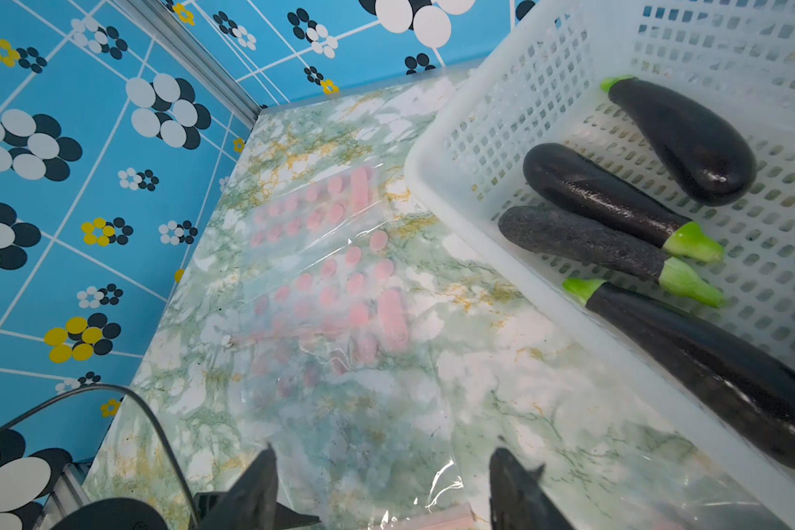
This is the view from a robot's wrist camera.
1. How far is the white basket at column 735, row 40 displaced sideways from the gripper fingers? A rough figure will do.
Right by 28cm
2. In this picture, the dark purple eggplant at column 563, row 176 is left of the gripper or right?
Right
3. What up/down adjustment of the end effector, in its own frame, centers it on the white basket? A rough figure will do.
Up by 12cm
